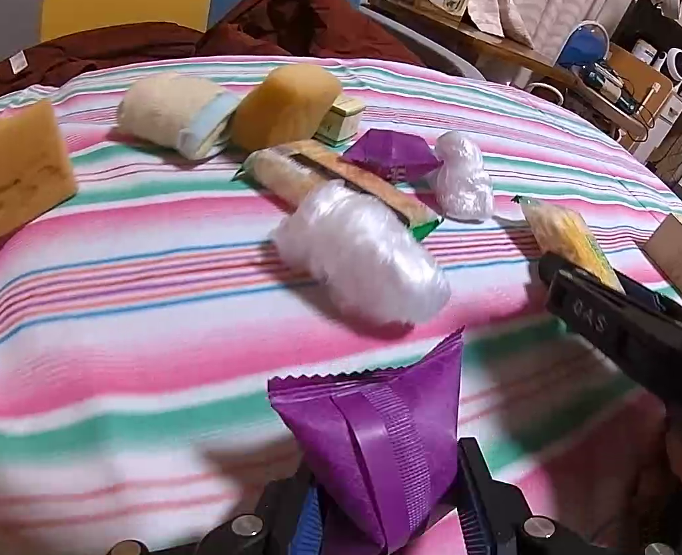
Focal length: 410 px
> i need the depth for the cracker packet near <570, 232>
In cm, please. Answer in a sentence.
From the viewpoint of this photo, the cracker packet near <570, 232> is 23 cm away.
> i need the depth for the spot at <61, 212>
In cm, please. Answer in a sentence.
From the viewpoint of this photo, the spot at <61, 212> is 18 cm away.
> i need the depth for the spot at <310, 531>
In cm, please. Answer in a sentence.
From the viewpoint of this photo, the spot at <310, 531> is 8 cm away.
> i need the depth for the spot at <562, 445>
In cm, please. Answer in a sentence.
From the viewpoint of this photo, the spot at <562, 445> is 14 cm away.
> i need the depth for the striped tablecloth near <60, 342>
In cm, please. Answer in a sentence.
From the viewpoint of this photo, the striped tablecloth near <60, 342> is 13 cm away.
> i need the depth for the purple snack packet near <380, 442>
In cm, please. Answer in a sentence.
From the viewpoint of this photo, the purple snack packet near <380, 442> is 8 cm away.
